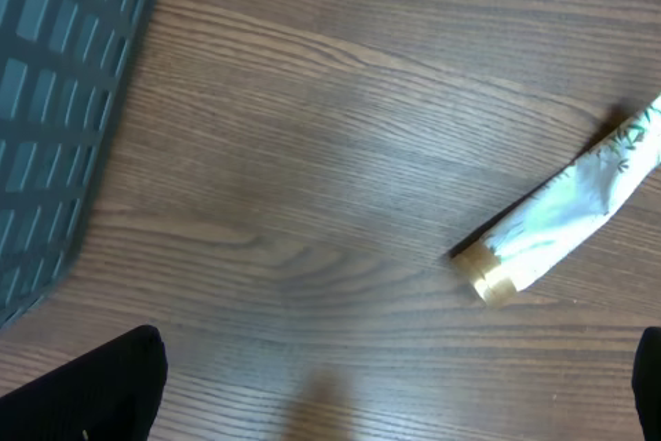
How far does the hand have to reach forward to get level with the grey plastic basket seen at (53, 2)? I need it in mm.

about 149 mm

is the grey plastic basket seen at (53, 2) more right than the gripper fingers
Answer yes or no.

no

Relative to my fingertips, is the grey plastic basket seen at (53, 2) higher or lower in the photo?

higher

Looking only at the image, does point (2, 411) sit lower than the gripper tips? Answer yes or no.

yes

